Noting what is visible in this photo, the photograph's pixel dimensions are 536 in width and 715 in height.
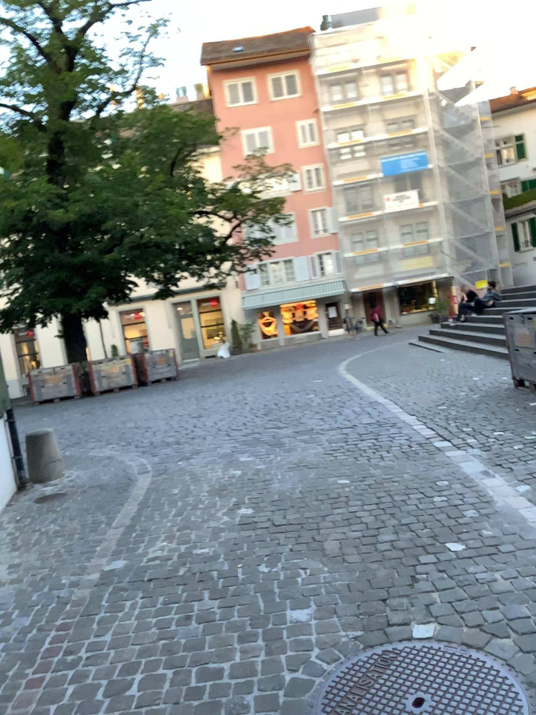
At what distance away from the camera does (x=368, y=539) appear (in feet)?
11.1

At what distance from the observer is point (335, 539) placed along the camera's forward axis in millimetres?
3445

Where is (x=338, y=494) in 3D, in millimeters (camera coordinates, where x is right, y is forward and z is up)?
(505, 4250, -1027)

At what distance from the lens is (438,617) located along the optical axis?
247 centimetres

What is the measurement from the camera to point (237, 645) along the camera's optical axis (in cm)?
247

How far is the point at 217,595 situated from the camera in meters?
2.93

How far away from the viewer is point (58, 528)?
417 centimetres

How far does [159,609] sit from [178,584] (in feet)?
0.81

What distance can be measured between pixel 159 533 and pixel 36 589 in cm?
83

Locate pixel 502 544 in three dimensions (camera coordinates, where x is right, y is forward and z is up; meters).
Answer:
(1.21, 3.07, -1.00)

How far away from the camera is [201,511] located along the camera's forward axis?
165 inches

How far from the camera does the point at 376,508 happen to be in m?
3.87

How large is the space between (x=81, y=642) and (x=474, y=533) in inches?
81.6

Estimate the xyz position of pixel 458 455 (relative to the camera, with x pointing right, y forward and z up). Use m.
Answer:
(1.53, 4.80, -0.85)

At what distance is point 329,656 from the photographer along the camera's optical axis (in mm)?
2311
